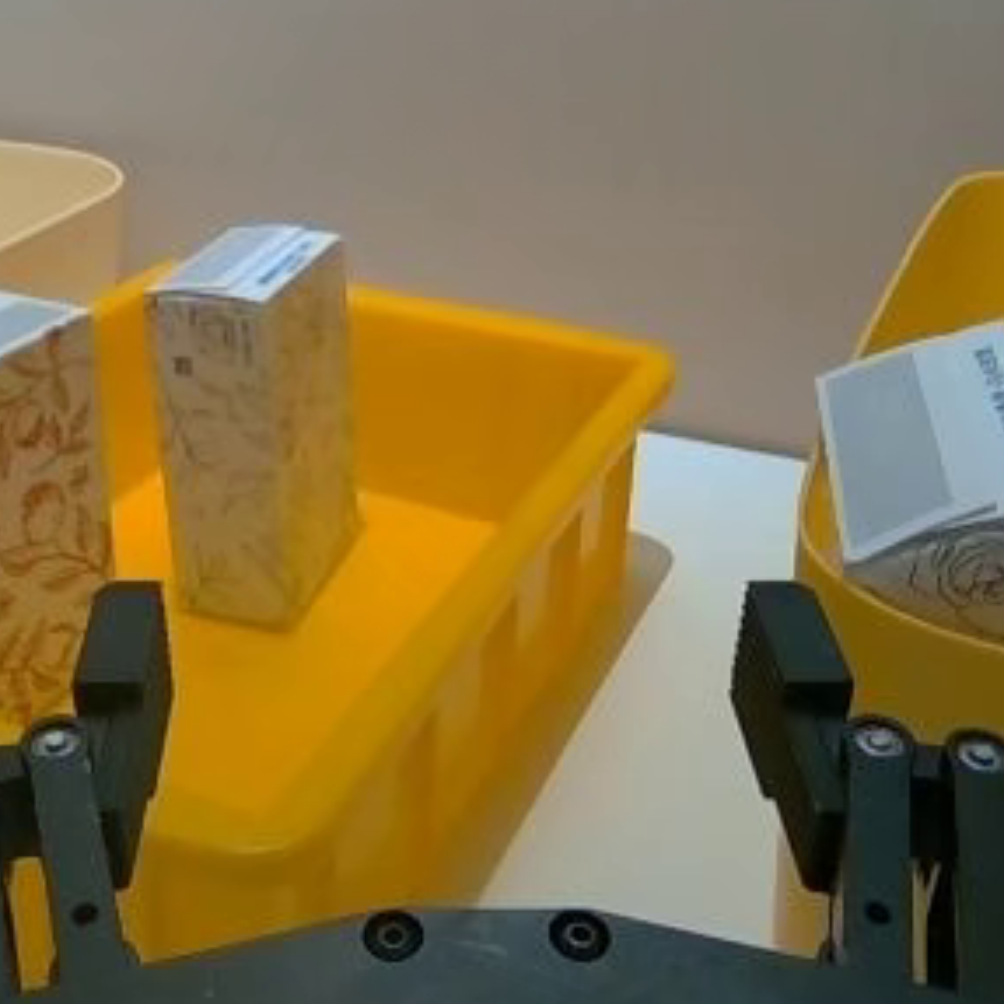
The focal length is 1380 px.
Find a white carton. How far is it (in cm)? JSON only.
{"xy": [246, 327], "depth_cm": 35.3}
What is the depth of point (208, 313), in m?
0.35
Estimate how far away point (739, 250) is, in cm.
49.3
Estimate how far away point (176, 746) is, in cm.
34.6
